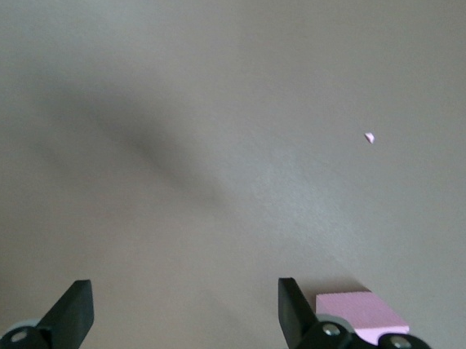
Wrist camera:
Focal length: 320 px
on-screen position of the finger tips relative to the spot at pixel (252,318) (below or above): Above
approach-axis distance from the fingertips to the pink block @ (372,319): 107 millimeters
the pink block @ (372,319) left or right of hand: Right
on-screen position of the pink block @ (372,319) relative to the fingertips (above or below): Below
